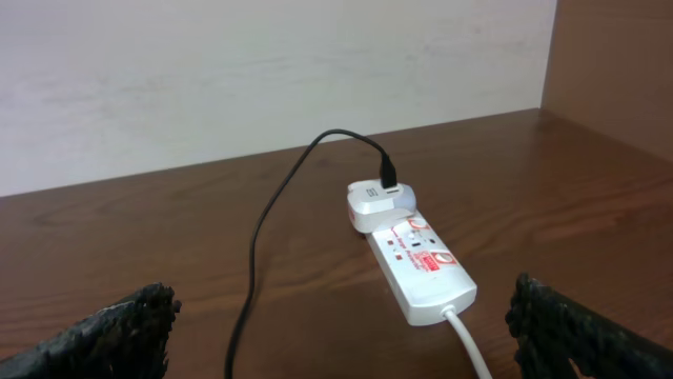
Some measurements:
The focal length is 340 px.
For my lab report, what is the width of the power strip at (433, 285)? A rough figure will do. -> 62 millimetres.
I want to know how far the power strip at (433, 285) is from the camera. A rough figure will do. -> 281 millimetres.
